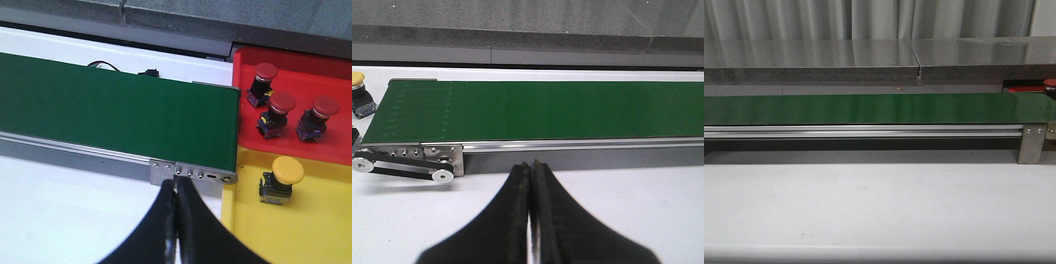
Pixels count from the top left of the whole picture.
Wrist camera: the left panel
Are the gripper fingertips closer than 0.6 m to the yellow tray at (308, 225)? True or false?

True.

